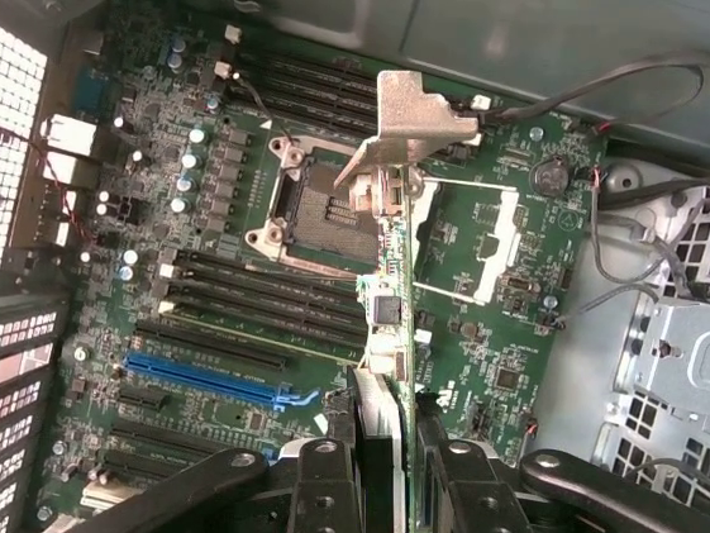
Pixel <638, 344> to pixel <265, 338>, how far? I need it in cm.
It's about 23.5 centimeters.
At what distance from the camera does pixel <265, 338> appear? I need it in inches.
Around 11.5 inches.
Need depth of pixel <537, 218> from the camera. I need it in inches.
Looks like 11.7 inches.
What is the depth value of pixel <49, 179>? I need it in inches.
It's 10.6 inches away.
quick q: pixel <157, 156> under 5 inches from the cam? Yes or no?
No
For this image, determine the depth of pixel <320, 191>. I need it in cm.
Around 29.1 centimeters.
